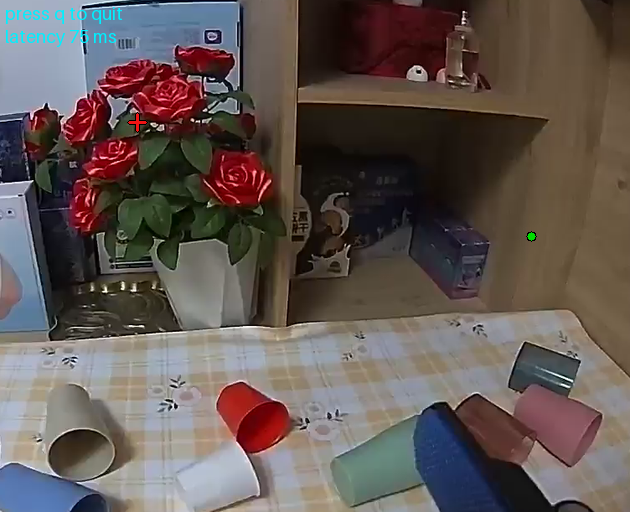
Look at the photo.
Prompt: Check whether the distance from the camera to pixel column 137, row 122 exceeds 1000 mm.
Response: no

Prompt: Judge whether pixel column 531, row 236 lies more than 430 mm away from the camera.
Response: yes

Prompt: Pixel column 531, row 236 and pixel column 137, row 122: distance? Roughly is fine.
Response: 634 mm

